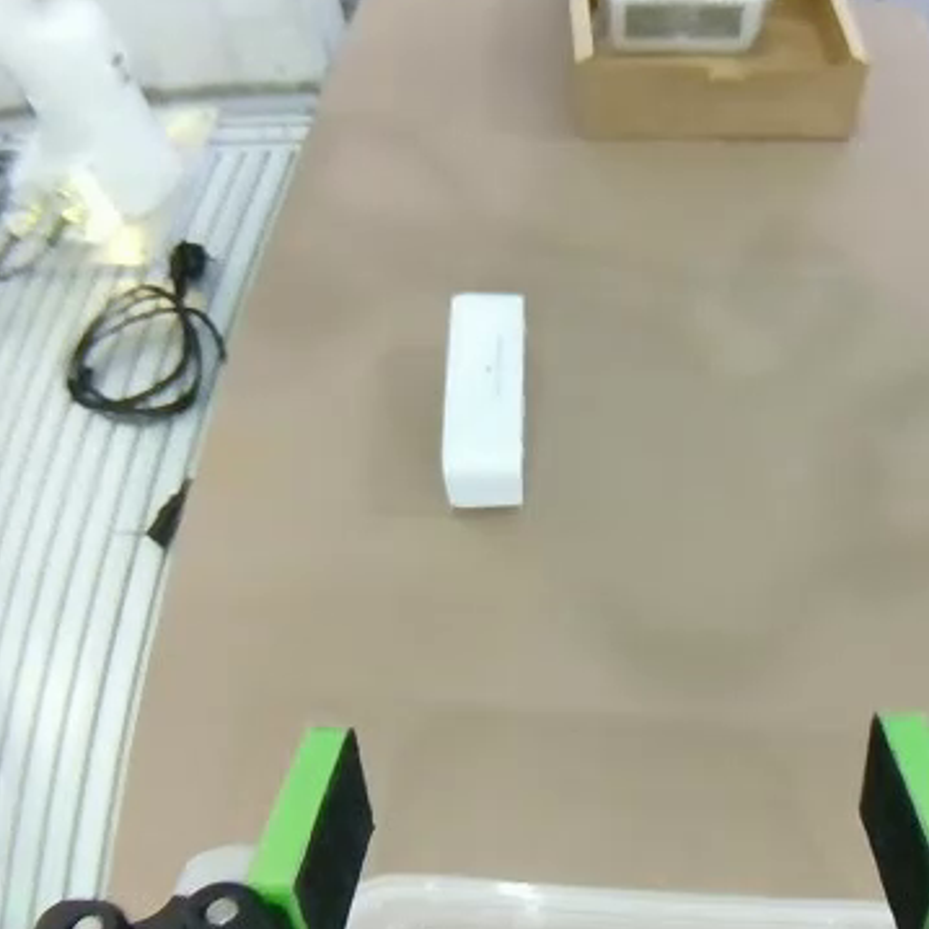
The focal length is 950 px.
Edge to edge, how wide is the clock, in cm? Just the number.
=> 4.9
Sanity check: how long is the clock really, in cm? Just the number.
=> 14.1
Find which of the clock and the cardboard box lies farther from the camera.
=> cardboard box
